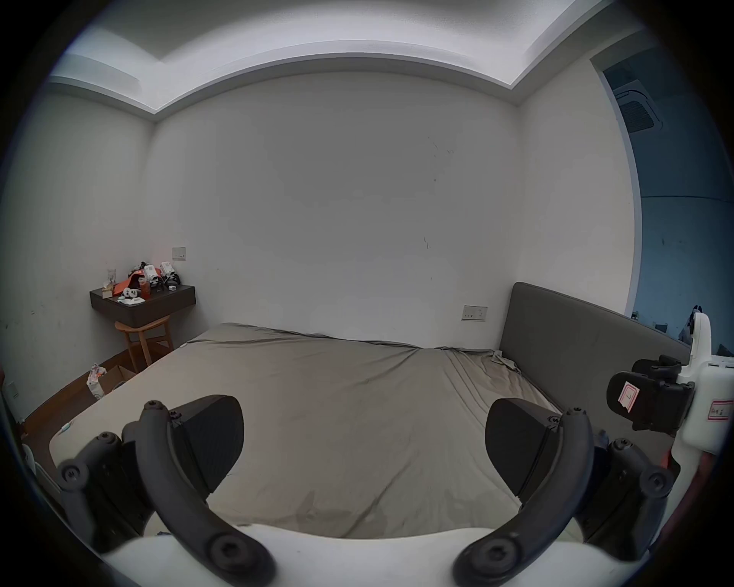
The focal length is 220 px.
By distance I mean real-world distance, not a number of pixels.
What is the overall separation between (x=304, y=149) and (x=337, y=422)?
1.437 meters

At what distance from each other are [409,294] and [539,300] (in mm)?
780

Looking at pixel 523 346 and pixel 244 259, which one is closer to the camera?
pixel 523 346

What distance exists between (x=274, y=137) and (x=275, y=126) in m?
0.084

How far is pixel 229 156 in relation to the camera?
110.6cm

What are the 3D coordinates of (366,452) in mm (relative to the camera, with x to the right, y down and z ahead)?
(-3, 487, 553)

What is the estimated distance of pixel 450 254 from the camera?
1239mm

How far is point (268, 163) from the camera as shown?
3.699 feet

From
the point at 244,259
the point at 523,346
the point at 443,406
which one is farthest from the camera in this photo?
the point at 244,259

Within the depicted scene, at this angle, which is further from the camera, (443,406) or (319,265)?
(319,265)

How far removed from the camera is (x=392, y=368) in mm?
1081

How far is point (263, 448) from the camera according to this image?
19.62 inches

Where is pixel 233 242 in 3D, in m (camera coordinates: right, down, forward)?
(-0.888, -0.347, 1.241)

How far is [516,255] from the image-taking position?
122.2 centimetres

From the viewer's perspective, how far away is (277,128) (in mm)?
1070

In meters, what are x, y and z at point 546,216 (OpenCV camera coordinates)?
(1.079, -0.473, 0.964)

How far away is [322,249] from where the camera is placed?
1248 mm

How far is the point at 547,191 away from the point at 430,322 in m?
1.136

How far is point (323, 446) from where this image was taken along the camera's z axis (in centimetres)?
55.9

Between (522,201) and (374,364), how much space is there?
4.664 feet

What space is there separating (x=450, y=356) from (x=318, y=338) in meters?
0.838

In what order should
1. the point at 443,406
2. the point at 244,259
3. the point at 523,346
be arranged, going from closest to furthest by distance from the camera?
1. the point at 443,406
2. the point at 523,346
3. the point at 244,259
